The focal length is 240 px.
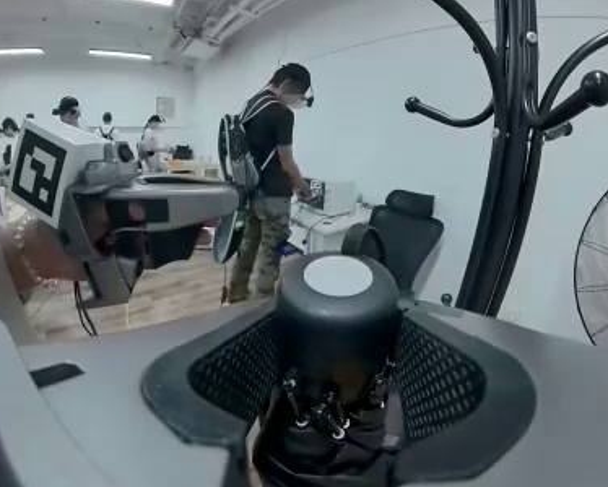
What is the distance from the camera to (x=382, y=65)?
141.7 centimetres

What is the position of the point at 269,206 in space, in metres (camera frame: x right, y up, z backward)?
(-0.196, 0.198, -1.346)

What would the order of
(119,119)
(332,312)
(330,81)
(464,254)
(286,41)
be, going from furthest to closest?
(119,119), (286,41), (330,81), (464,254), (332,312)

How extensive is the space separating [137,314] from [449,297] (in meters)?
2.138

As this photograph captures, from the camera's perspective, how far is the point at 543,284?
1004 mm

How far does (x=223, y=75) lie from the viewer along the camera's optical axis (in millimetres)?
3690

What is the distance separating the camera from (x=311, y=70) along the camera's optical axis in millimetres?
1985

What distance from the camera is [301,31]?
1.958 m

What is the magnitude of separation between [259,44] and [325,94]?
5.697ft

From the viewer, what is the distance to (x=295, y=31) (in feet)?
6.666

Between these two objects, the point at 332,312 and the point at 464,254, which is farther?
the point at 464,254

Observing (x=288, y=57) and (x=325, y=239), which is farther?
(x=288, y=57)

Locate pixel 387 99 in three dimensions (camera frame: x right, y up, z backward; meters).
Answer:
(0.601, 1.027, -1.480)

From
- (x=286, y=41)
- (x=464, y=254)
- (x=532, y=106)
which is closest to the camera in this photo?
(x=532, y=106)

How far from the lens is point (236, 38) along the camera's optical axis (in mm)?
3138

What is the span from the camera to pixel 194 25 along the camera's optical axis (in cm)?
275.2

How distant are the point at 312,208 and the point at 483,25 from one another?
5.728ft

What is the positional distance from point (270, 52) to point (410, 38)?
1.996 meters

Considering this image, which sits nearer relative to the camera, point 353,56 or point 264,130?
point 264,130

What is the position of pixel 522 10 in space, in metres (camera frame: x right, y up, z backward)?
(0.198, 0.200, -0.100)

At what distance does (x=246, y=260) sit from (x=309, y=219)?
507 millimetres

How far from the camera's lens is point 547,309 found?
101.1 cm

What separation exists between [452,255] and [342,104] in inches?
58.64
